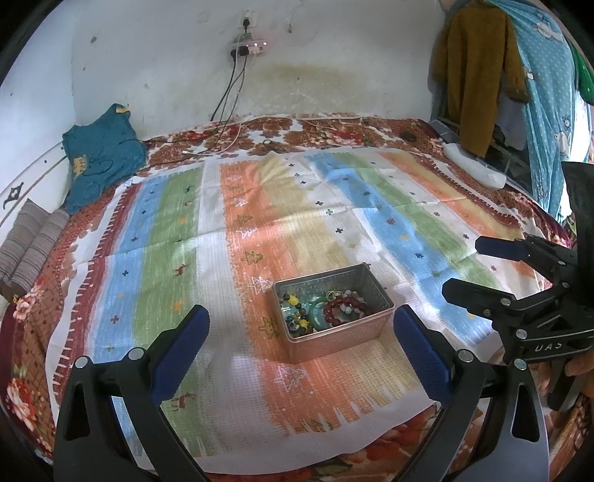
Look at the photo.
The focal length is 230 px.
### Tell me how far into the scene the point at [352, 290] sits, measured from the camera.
Estimated at 0.356 m.

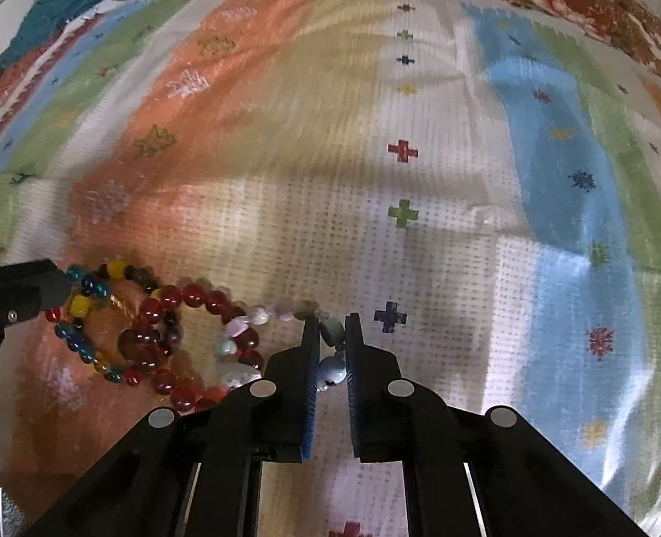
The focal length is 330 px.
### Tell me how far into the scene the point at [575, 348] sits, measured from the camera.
Estimated at 0.151 m.

